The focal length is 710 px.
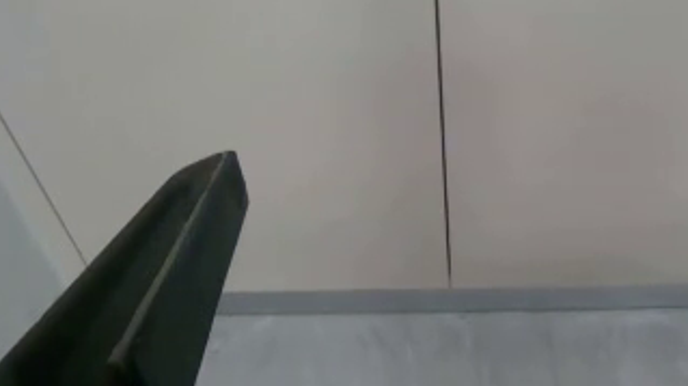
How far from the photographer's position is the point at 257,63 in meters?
0.613

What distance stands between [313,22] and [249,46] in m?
0.060

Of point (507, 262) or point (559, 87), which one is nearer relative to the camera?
point (559, 87)

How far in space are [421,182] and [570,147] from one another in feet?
0.488

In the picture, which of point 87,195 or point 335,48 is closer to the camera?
point 335,48

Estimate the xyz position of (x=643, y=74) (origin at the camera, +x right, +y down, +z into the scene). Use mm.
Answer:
(260, -104, 572)

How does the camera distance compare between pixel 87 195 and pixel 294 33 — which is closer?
pixel 294 33

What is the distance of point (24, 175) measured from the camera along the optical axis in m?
0.726

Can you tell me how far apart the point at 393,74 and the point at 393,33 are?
4.0 centimetres

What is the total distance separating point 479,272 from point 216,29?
382 mm

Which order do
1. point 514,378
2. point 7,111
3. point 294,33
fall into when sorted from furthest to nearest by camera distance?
point 514,378 > point 7,111 > point 294,33

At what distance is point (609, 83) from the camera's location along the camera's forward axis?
0.583 m

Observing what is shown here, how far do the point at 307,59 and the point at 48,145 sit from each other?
27.1cm

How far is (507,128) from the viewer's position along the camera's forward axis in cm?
62.8

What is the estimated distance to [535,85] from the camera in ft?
1.950

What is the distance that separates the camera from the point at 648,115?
60.0 cm

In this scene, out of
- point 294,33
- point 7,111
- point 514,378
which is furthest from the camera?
point 514,378

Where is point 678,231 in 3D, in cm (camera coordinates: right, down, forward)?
(35.5, 4.1, 69.2)

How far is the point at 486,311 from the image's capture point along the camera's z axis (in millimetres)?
879

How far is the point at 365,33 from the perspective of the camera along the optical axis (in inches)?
22.83

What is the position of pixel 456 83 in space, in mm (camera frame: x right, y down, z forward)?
(100, -96, 603)

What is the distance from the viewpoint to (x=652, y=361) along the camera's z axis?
2.580 feet

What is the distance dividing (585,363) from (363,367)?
10.62 inches
